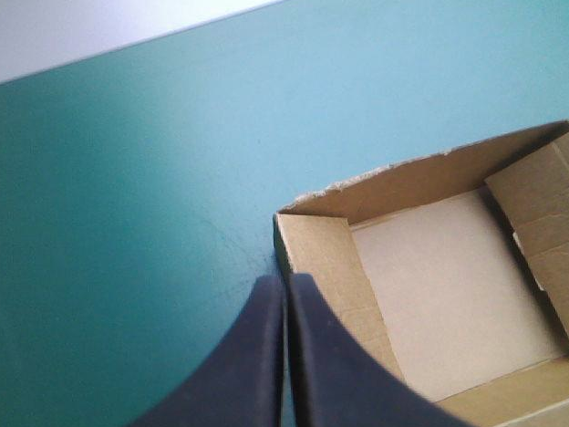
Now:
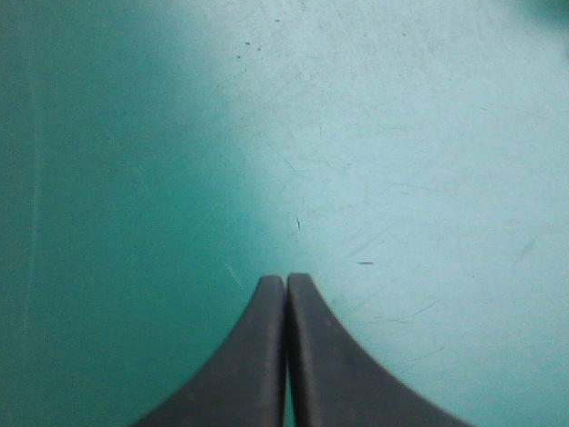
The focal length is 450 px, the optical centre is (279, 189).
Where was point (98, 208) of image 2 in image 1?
out of view
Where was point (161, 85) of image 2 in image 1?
out of view
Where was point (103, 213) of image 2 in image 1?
out of view
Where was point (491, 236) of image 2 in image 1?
out of view
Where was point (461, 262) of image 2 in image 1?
out of view
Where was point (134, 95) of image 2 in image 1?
out of view
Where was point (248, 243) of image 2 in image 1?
out of view
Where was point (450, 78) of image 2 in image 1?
out of view
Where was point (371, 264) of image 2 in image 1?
out of view
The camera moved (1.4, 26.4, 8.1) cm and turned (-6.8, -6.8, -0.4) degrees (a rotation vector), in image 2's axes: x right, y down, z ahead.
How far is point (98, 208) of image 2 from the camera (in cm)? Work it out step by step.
Same point in image 1: out of view, so can't triangulate
Estimated depth ≈ 31.7 cm
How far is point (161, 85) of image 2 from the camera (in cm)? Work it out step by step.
Same point in image 1: out of view, so can't triangulate
Estimated depth ≈ 34.1 cm
